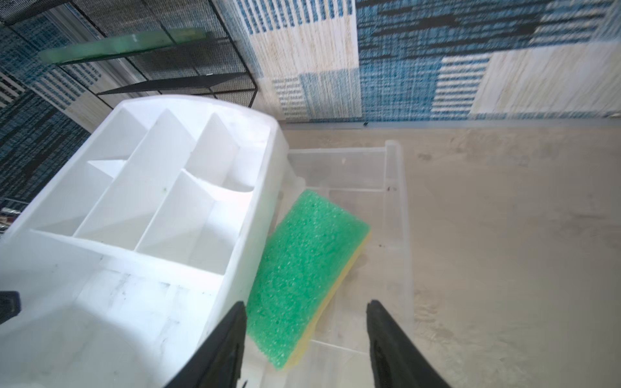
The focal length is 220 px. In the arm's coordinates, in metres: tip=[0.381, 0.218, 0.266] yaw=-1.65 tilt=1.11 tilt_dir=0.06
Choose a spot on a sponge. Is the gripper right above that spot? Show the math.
Sponge: at (313, 245)
Where the gripper would land: (356, 347)
Error right in the image ~ -0.014 m
Error up in the image ~ 0.060 m
Image right, in the arm's axes = (cos(yaw), sin(yaw)) = (cos(-1.65), sin(-1.65)) = (-0.079, -0.997)
Image up, in the arm's axes = (-sin(yaw), cos(yaw)) = (0.997, -0.079)
Move = error right * image right + error up * image up = -0.014 * (-0.079, -0.997) + 0.060 * (0.997, -0.079) = (0.061, 0.009) m
New position = tip + move = (0.381, 0.218) + (0.061, 0.009) = (0.442, 0.227) m
Length of the move = sqrt(0.061**2 + 0.009**2) = 0.062 m
Lined up (within 0.02 m)? 0.062 >= 0.02, so no
